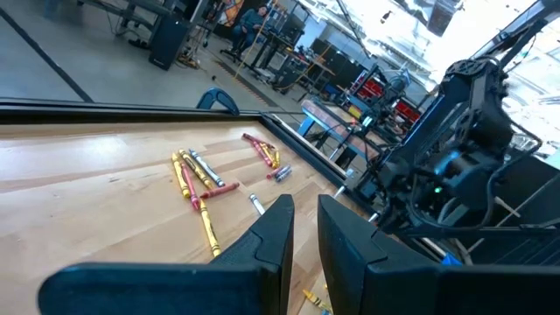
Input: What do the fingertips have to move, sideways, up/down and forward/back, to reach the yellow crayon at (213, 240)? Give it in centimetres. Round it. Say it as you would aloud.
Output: nine centimetres left, fifteen centimetres down, eighteen centimetres forward
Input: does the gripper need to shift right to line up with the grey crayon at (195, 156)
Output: no
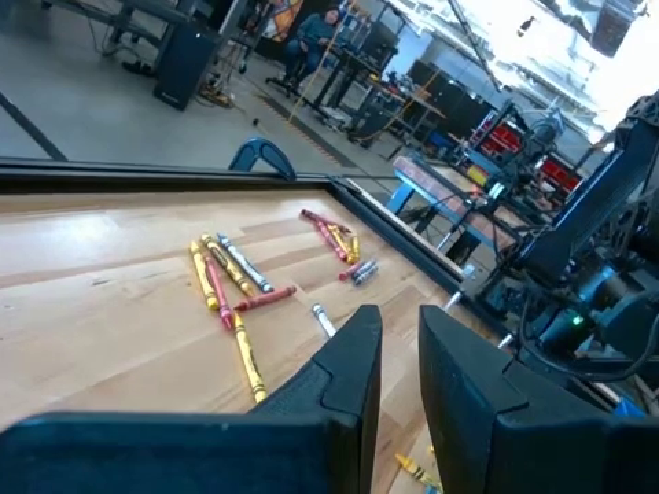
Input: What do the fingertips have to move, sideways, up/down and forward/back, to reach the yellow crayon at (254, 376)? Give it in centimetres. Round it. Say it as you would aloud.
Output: nine centimetres left, fifteen centimetres down, eighteen centimetres forward
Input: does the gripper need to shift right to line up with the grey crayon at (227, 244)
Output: no
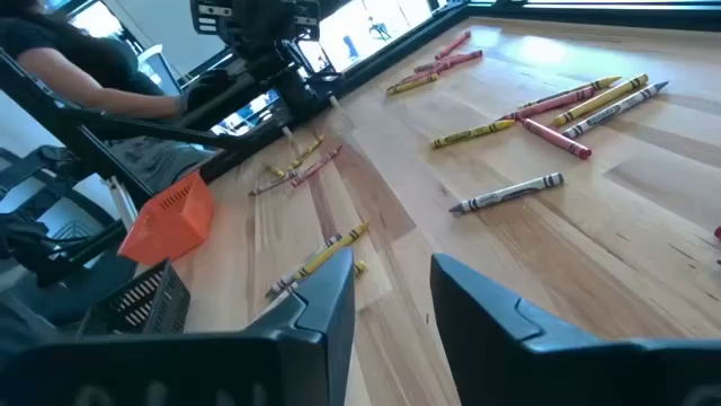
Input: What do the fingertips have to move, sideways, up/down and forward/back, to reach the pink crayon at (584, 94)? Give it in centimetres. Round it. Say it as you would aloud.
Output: nineteen centimetres right, three centimetres up, twenty-six centimetres forward
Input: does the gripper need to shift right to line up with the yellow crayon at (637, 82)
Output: yes
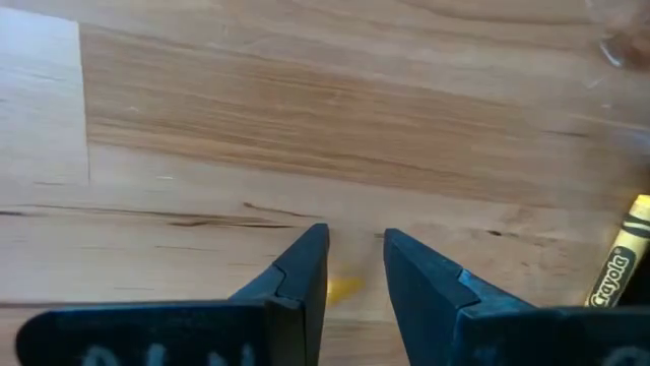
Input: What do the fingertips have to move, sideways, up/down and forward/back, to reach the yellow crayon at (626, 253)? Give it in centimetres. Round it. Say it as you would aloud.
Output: ten centimetres right, one centimetre down, one centimetre forward
